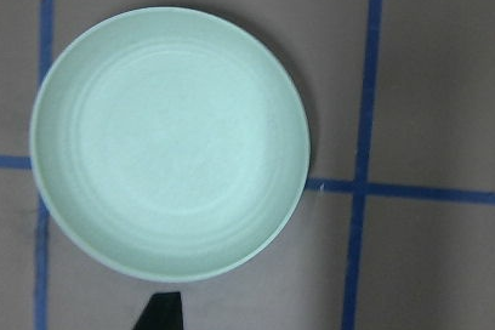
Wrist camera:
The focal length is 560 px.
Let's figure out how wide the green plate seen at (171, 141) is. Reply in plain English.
About 22.1 centimetres.

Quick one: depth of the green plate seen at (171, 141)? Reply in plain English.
I'd estimate 46.4 centimetres.

